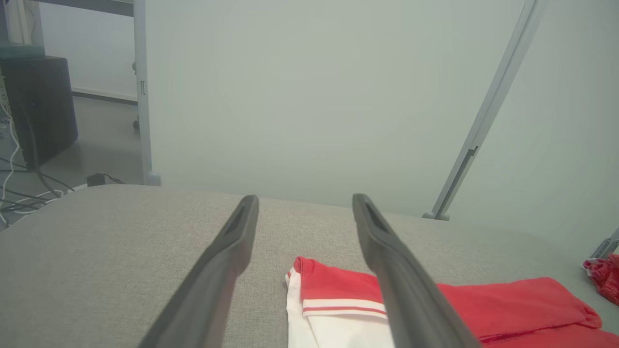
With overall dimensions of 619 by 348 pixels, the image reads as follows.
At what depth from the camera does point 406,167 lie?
30.63 inches

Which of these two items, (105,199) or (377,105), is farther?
(377,105)

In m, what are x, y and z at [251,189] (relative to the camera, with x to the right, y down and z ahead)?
(-0.188, 0.014, 0.754)

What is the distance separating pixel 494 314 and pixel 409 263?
29.0 centimetres

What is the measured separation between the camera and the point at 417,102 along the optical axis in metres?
0.697

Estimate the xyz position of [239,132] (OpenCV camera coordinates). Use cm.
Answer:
(-20.4, -15.3, 68.3)

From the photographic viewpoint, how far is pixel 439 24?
0.617 m

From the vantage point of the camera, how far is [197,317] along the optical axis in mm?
56

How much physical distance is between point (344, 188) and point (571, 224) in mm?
996

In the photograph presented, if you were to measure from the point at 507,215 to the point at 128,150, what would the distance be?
2.067 m

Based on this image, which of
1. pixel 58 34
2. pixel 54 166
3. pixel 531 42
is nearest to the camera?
pixel 531 42

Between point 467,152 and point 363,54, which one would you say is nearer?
point 363,54

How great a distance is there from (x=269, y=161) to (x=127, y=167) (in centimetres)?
108.6

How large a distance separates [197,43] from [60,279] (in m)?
0.579

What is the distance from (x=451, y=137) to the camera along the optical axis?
75.2cm

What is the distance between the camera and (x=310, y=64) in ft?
2.054

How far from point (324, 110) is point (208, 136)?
1.123ft

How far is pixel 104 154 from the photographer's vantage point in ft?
4.558

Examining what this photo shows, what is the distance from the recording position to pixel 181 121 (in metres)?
0.656

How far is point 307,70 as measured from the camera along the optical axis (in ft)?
2.075

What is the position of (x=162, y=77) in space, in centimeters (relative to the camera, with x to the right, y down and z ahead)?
(-38.8, -28.5, 60.8)

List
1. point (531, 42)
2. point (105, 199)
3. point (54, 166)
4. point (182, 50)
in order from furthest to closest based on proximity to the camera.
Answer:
point (54, 166) → point (531, 42) → point (182, 50) → point (105, 199)

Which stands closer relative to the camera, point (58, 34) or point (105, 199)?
point (105, 199)
